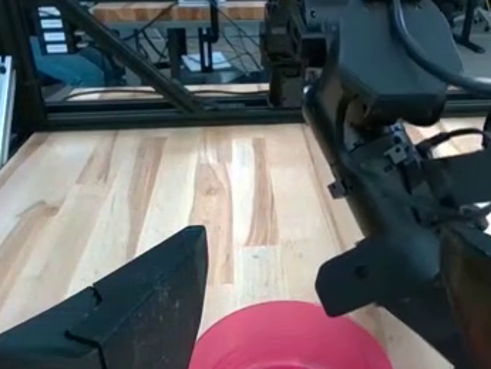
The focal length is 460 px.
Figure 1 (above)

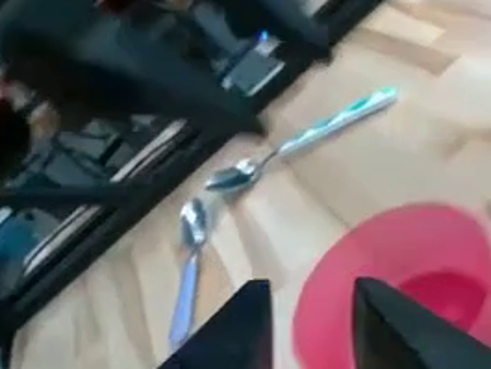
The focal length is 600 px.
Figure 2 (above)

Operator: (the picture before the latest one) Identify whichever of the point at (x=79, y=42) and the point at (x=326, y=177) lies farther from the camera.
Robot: It would be the point at (x=79, y=42).
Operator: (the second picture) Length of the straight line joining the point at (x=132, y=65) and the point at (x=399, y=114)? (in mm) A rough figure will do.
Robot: It's about 364 millimeters.
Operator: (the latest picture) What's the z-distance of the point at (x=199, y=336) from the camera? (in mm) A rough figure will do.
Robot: That's 80 millimeters.
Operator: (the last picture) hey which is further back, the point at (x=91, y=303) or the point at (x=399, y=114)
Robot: The point at (x=91, y=303) is deeper.
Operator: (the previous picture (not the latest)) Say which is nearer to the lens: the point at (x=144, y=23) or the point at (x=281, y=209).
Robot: The point at (x=281, y=209), I think.
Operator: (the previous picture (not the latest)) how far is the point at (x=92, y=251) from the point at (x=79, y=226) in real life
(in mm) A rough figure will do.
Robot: Just about 48 millimeters.
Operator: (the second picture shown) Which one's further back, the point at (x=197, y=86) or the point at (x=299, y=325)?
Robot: The point at (x=299, y=325), by depth.
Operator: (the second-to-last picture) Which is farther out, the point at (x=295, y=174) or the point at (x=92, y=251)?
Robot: The point at (x=295, y=174) sits farther back.
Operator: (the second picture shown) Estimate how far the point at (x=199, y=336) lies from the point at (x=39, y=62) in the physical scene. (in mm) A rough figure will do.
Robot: Around 129 millimeters, point to point.
